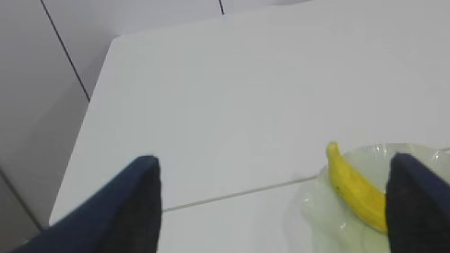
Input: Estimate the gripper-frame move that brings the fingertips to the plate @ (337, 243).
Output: 8.0 cm right; 30.5 cm down; 31.7 cm forward
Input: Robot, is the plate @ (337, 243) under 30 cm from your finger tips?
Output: No
